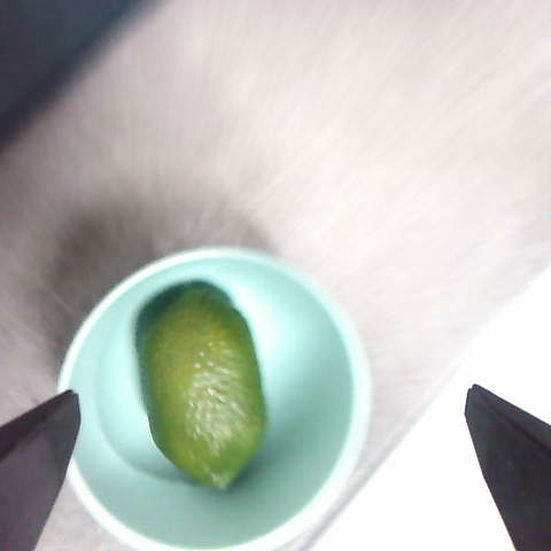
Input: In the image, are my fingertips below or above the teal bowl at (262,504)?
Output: In the image, the fingertips are above the teal bowl at (262,504).
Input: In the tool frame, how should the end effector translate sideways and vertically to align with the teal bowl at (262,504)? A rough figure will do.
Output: Shift 0.01 m left and 0.10 m down.
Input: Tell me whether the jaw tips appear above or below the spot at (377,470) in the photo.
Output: In the photo, the jaw tips are above the spot at (377,470).
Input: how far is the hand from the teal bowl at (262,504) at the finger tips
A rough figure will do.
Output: Around 0.12 m, I'd say.
